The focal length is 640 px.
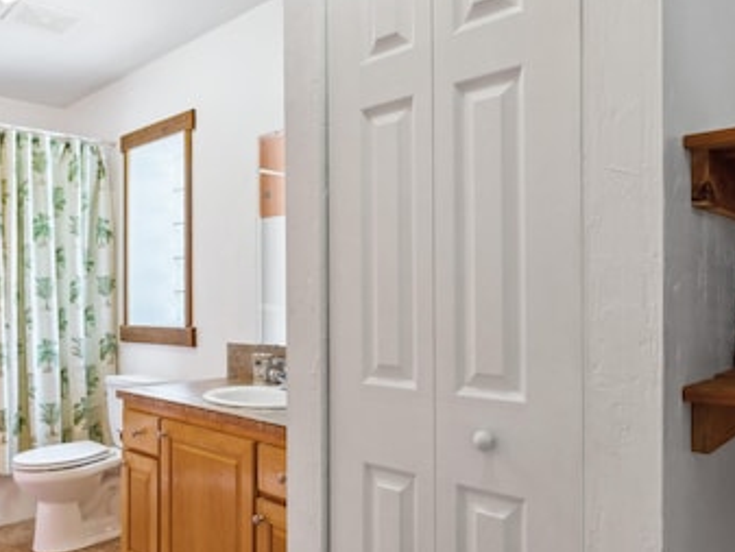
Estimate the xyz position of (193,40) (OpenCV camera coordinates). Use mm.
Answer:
(-876, -1171, 3206)

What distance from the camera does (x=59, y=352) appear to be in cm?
350

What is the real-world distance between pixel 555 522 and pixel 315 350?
2.10 feet

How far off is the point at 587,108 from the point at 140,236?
309cm

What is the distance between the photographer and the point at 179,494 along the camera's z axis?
7.36 ft

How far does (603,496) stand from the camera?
105 centimetres

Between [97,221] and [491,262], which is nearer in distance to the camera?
[491,262]

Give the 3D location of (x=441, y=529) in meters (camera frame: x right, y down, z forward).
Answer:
(0.14, 0.50, 1.26)

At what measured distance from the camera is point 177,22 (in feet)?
9.89

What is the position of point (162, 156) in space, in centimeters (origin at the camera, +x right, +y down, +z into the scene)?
(-114, -66, 352)

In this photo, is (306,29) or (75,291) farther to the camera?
(75,291)

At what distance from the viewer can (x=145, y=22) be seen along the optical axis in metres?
3.01

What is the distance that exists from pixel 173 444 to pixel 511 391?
5.00ft

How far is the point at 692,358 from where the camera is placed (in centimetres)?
109

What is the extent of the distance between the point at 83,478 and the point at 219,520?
117 cm

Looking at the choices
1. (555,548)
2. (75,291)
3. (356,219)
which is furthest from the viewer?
(75,291)

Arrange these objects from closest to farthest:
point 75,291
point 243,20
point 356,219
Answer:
point 356,219 → point 243,20 → point 75,291

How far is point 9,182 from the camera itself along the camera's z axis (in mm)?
3311

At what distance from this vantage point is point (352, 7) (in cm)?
144

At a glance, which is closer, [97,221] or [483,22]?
[483,22]

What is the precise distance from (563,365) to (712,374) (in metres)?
0.29

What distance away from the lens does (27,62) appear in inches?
134

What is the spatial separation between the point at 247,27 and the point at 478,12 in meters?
1.96
